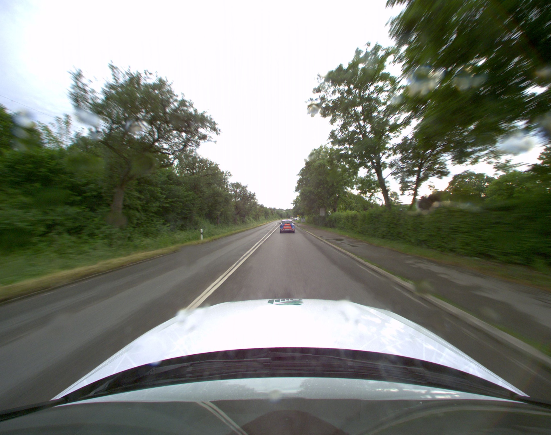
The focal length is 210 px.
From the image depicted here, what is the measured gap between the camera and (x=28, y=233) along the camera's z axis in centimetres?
930

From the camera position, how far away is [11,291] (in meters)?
4.84

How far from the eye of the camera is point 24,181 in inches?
428

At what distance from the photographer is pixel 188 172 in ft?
81.0

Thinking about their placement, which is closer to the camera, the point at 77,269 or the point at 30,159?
the point at 77,269

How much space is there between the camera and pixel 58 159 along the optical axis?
12.2m

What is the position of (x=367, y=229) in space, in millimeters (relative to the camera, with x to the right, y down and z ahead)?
(7147, 913, 16158)

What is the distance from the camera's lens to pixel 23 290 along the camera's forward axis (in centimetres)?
499

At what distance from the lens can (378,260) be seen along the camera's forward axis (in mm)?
7025

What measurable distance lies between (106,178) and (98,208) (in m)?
2.13

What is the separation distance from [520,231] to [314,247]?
710 centimetres

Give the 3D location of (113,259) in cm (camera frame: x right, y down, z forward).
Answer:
(-677, 172, 910)

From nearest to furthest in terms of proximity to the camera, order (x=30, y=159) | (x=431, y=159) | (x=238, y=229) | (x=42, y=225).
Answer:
(x=42, y=225) < (x=30, y=159) < (x=431, y=159) < (x=238, y=229)

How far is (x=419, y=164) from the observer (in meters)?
13.0

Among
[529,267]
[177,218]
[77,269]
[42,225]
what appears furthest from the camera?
[177,218]

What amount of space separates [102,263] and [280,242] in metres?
8.79

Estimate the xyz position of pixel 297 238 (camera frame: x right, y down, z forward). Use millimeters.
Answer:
(1718, 1588, 16005)

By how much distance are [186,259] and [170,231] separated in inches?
491

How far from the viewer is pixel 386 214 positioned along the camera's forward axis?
13.2 meters

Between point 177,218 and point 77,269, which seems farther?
point 177,218

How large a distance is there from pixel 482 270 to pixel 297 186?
122 feet

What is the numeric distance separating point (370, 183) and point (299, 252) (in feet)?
35.3

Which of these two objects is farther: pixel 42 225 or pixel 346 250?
pixel 42 225
